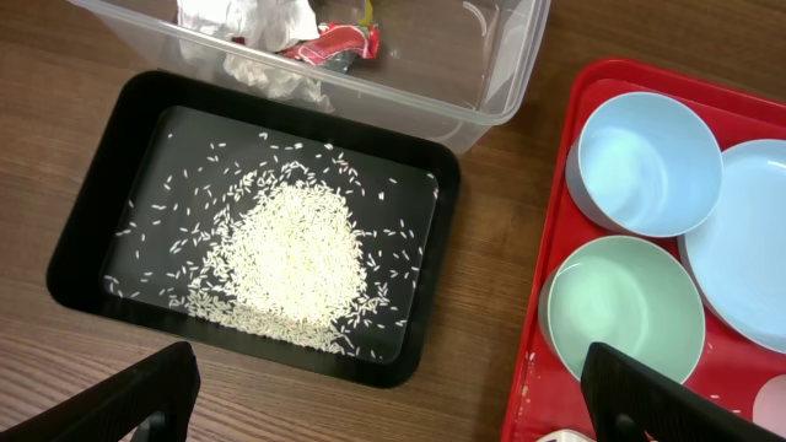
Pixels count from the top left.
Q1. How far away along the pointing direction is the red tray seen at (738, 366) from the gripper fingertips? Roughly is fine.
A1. 7 inches

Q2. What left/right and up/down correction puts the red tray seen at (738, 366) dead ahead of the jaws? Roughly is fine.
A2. right: 12 inches, down: 7 inches

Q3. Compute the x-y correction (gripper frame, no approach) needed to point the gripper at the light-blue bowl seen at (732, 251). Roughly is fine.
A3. right: 12 inches, down: 4 inches

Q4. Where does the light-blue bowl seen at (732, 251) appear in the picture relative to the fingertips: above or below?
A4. above

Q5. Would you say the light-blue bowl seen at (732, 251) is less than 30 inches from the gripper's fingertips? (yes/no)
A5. yes

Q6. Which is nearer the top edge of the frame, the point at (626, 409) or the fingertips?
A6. the fingertips

